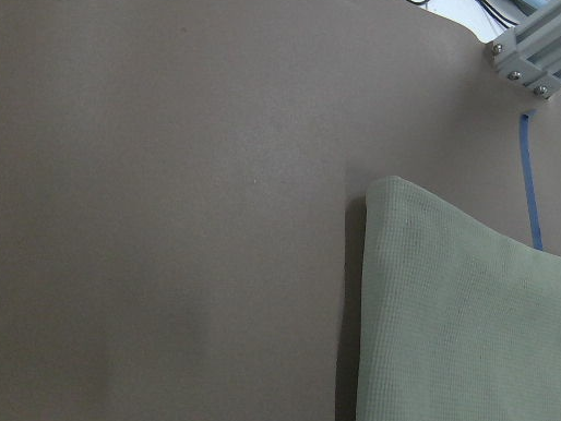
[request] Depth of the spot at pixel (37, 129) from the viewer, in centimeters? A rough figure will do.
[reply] 22 cm.
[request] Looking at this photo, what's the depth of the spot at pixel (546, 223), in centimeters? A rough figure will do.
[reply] 38 cm.
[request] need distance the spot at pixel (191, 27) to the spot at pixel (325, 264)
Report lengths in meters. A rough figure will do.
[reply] 0.15 m.
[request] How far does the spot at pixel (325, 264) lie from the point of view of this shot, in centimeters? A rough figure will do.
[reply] 27 cm.
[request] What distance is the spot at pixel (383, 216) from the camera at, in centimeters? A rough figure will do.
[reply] 28 cm.
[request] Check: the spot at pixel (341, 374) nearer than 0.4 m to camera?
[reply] Yes.
